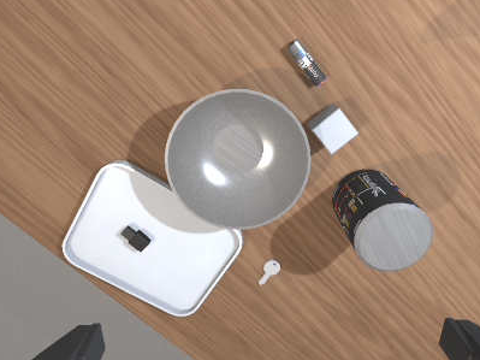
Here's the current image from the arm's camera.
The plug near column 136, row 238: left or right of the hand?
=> Left
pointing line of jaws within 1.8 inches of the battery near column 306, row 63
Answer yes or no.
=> No
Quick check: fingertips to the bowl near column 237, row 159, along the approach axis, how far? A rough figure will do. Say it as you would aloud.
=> Thirteen inches
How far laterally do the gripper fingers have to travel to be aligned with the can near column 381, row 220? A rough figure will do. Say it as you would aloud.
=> Right five inches
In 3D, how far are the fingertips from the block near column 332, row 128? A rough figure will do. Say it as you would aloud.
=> Twelve inches
